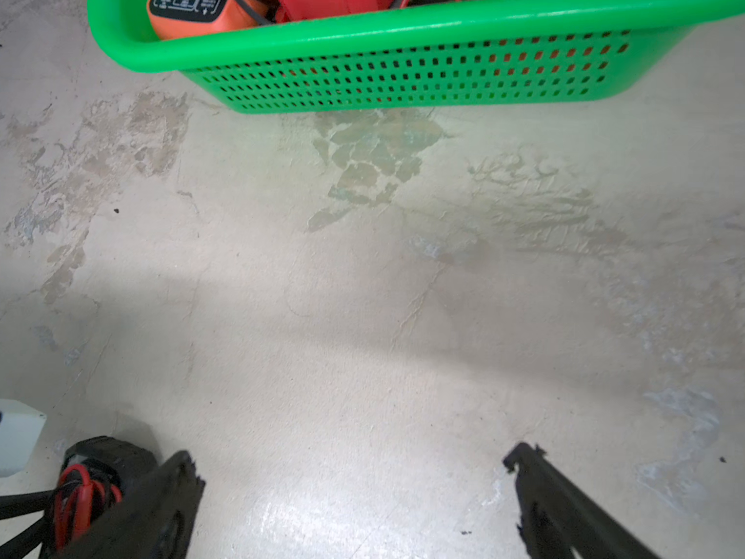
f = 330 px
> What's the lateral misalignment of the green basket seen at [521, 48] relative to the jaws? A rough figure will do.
right by 8 cm
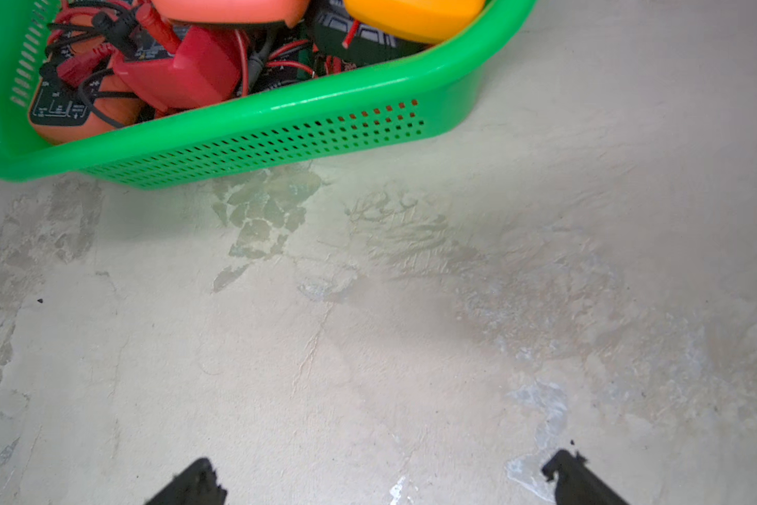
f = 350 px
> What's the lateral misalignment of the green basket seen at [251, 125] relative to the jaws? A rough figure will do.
left by 7 cm
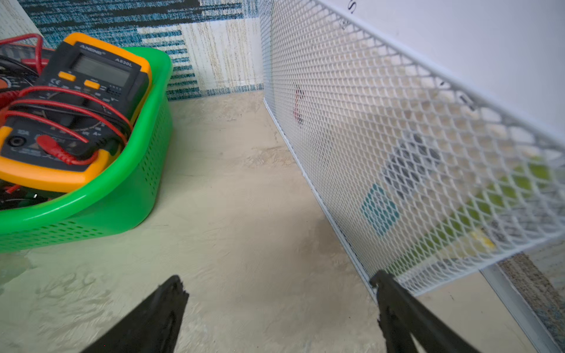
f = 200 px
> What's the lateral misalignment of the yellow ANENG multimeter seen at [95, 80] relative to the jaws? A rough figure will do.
left by 17 cm
